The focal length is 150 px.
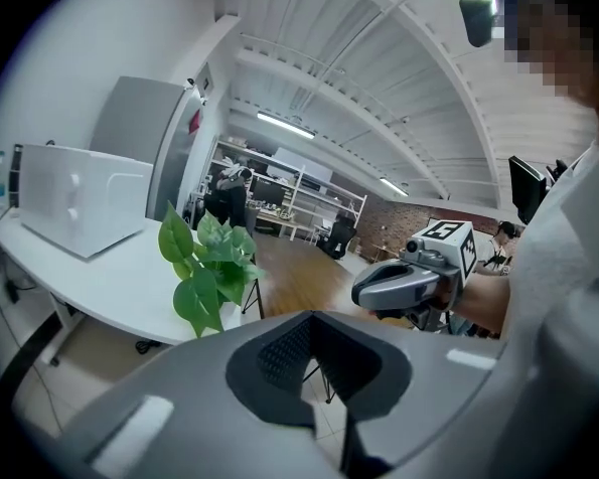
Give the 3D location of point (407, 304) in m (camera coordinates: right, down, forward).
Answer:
(0.130, 0.080, 0.152)

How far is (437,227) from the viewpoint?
0.183 meters

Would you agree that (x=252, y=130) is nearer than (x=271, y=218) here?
No

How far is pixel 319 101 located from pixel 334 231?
7.752 feet

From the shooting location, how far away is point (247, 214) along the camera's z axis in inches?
63.99

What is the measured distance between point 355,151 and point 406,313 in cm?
422.2

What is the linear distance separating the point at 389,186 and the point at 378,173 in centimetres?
90.9

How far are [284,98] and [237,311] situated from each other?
133.23 inches

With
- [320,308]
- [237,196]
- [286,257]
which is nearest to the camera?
[320,308]

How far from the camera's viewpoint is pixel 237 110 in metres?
2.686

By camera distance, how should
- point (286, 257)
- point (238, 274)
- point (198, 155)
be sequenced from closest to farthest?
1. point (238, 274)
2. point (286, 257)
3. point (198, 155)

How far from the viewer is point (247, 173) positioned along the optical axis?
154.3 cm

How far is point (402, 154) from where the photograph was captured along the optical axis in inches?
92.19

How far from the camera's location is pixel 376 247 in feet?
16.068

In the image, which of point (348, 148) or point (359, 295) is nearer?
point (359, 295)

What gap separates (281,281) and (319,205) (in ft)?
14.333

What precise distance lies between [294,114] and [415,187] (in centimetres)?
399.5

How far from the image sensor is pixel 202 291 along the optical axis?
0.510 feet

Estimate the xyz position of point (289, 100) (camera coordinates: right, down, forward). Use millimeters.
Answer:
(-232, -2597, 2255)

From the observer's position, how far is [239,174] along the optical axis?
147.5 centimetres

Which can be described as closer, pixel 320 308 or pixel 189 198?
pixel 320 308

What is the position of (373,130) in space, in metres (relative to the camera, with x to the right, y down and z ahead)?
(1.231, -1.859, 2.070)

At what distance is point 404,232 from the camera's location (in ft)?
13.416
